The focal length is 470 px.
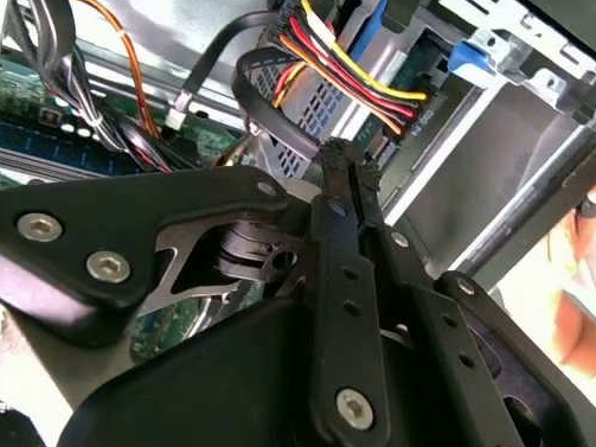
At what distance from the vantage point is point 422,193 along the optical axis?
28.3 cm

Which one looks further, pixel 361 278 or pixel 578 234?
pixel 578 234

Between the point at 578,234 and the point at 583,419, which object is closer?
the point at 583,419

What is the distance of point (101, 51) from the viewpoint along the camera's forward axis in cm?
27.6

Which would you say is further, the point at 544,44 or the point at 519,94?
the point at 519,94

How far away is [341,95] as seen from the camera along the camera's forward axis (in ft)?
0.640

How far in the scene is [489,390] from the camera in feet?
0.255

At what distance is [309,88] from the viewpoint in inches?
8.75

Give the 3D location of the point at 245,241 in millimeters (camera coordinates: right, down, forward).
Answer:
(-12, 4, 110)

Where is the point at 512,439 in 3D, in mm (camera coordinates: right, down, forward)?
(32, 32, 70)

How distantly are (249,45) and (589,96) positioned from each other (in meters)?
0.197

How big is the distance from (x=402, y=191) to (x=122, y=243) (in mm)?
145

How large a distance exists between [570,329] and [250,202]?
0.677 meters

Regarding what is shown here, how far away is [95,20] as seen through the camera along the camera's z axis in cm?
26.5

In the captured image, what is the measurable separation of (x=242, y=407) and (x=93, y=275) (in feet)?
0.094

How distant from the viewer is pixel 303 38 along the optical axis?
161 mm

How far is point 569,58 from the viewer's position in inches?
6.21

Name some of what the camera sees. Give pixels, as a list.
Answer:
- black cable [252, 103]
